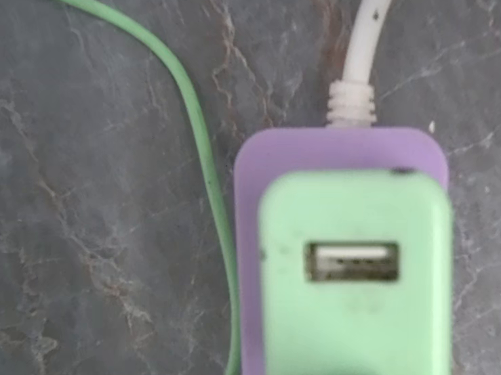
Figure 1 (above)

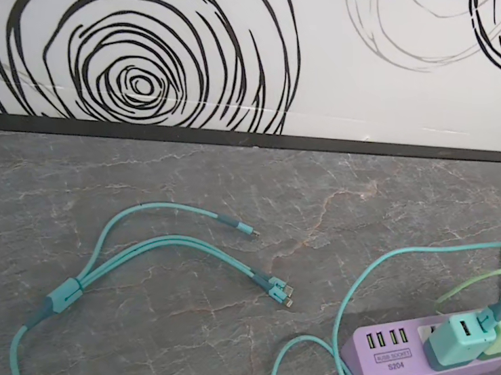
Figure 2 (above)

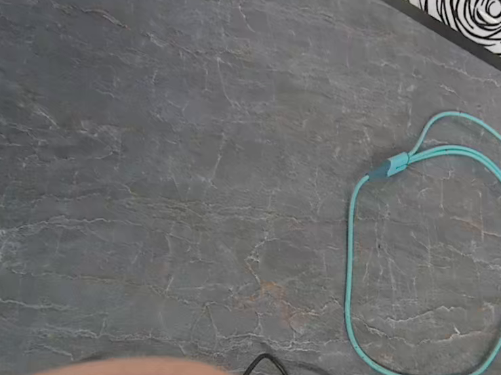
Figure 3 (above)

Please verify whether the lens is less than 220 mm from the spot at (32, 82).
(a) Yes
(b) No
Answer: b
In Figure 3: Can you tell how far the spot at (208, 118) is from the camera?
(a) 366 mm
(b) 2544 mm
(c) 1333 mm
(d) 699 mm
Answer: a
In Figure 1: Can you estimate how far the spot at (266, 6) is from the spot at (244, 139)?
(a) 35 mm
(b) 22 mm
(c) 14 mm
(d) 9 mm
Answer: a
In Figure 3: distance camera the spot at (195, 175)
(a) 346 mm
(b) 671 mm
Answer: a
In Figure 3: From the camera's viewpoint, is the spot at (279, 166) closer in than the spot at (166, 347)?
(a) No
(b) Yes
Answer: a
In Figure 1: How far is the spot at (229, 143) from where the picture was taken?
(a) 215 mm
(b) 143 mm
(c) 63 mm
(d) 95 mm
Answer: b
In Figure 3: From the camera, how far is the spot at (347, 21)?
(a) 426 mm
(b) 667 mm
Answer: a
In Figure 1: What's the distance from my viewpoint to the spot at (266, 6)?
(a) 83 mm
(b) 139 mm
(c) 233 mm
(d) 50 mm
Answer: b
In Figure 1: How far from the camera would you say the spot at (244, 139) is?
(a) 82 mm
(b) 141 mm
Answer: b
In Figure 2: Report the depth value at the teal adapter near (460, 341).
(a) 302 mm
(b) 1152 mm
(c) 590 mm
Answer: a
